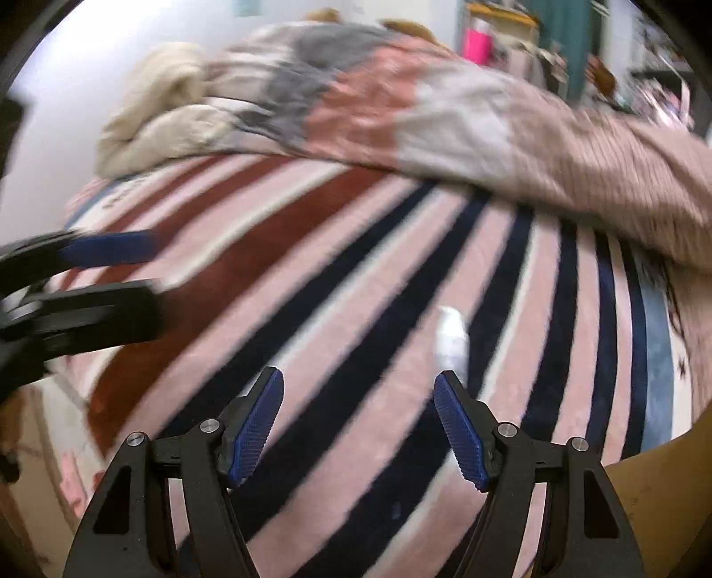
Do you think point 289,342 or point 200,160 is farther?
point 200,160

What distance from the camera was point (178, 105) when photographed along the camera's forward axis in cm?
39.7

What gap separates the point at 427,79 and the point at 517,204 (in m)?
0.239

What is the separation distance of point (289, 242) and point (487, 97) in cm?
34.8

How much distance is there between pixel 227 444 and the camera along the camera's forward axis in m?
0.066

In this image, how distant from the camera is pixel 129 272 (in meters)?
0.248

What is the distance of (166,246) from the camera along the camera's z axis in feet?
0.892

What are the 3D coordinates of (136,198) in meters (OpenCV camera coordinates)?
(-0.403, -0.193, 0.358)

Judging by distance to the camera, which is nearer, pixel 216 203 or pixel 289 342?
pixel 289 342

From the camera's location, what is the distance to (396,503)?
13.3 cm

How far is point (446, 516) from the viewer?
0.125 meters

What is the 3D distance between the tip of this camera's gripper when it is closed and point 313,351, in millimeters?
76

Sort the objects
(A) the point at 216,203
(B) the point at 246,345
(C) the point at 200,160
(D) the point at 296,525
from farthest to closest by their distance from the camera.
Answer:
(C) the point at 200,160 → (A) the point at 216,203 → (B) the point at 246,345 → (D) the point at 296,525

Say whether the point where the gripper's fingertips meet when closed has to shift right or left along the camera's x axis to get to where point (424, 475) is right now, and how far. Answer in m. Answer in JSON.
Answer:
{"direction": "right", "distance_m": 0.042}

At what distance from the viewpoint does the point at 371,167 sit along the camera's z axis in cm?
37.1

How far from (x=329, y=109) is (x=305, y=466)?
18.00 inches

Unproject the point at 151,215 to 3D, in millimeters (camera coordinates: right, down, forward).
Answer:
(-306, -132, 315)

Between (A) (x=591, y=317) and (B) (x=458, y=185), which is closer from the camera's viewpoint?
(A) (x=591, y=317)

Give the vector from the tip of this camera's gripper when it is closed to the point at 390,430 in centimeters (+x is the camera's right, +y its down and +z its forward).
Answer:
(2.2, 4.6, 3.4)

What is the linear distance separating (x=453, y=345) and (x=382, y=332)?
0.055 meters

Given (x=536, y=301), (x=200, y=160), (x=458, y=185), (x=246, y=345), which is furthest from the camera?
(x=200, y=160)

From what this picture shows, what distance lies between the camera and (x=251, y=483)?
5.44 inches

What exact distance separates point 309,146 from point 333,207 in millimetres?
172

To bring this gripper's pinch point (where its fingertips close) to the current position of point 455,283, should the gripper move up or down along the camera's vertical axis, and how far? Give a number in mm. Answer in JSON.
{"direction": "up", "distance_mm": 54}

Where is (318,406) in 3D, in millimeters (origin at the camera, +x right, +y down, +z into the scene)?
(-25, 69, 173)

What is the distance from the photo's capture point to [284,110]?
38.7cm

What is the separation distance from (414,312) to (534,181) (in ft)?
0.816
